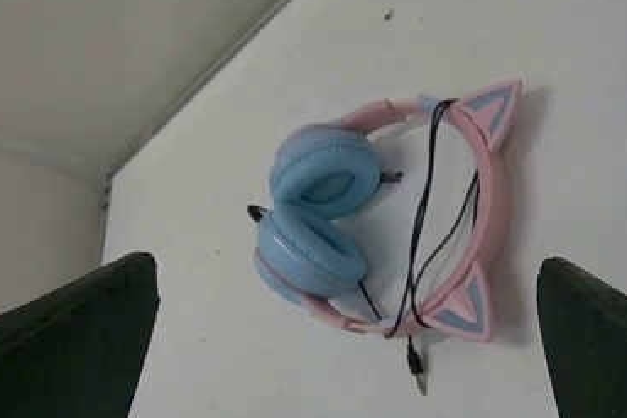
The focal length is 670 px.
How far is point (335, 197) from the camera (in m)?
0.523
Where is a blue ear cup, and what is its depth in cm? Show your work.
Location: (327, 168)
Opposite edges: (278, 154), (378, 187)
Apparent span = sqrt((378 - 278)^2 + (187 - 154)^2) = 105 px
Actual span: about 8.1 cm
Distance from the camera = focal length * actual span / apparent span = 670 * 8.1 / 105 = 51.7 cm
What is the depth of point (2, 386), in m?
0.088
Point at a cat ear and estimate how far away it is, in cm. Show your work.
Location: (492, 107)
Opposite edges: (477, 126), (520, 93)
Apparent span = sqrt((520 - 477)^2 + (126 - 93)^2) = 54 px
Actual span: about 3.5 cm
Distance from the camera = focal length * actual span / apparent span = 670 * 3.5 / 54 = 43.4 cm
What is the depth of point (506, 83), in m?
0.441
